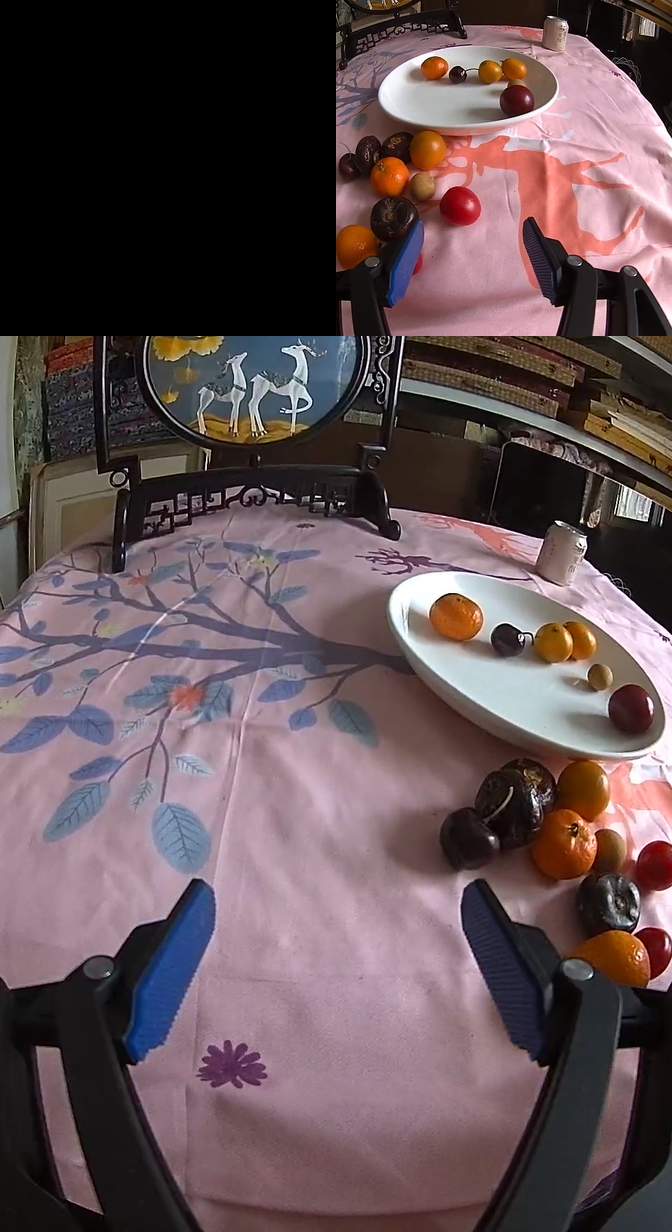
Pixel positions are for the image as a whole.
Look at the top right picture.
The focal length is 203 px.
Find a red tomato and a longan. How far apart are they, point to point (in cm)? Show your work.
Red tomato: pixel (460, 205), depth ≈ 15.0 cm
Longan: pixel (422, 186), depth ≈ 16.8 cm
Offset in the image plane ≈ 3.6 cm
Depth offset = 16.8 − 15.0 = 1.8 cm
Total distance = √(offset in the image plane² + depth offset²) = √(3.6² + 1.8²) = 4.0 cm
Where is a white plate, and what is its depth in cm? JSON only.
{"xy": [411, 107], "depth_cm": 26.1}
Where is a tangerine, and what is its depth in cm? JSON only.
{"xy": [434, 67], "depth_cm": 28.5}
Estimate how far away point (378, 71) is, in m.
0.378
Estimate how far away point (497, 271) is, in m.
0.139
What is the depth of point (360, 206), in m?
0.176
